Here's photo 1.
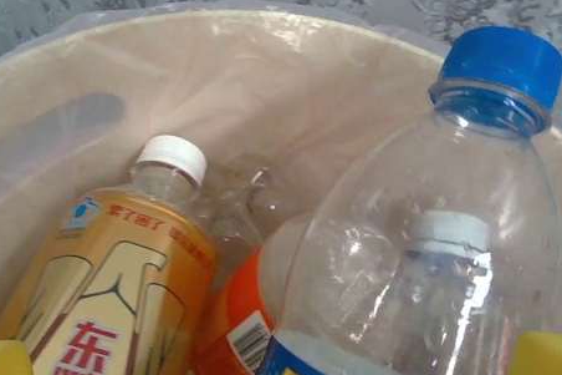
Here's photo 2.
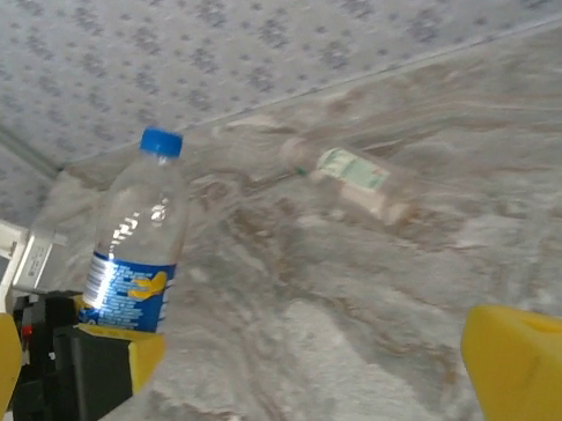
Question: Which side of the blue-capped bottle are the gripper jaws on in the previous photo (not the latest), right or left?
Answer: Left.

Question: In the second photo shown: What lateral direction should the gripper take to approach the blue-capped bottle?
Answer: Left.

